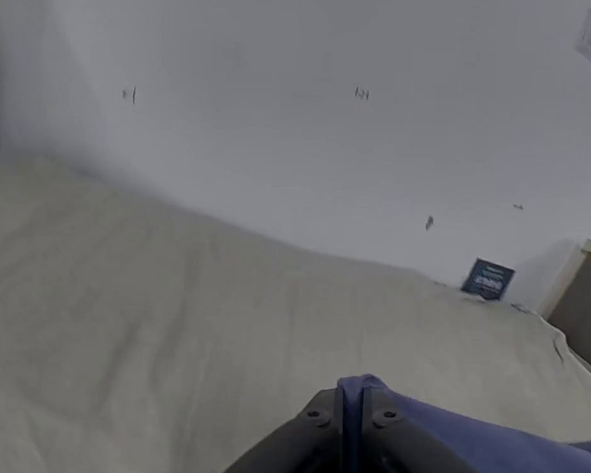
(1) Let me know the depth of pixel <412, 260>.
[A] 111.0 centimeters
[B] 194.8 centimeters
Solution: A
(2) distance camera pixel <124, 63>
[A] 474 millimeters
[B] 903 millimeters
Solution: B
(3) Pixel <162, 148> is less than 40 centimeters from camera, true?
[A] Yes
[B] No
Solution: B
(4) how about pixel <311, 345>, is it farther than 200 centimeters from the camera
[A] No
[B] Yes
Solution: A
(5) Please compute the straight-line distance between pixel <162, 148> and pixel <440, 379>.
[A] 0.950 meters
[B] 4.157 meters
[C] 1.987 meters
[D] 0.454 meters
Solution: A
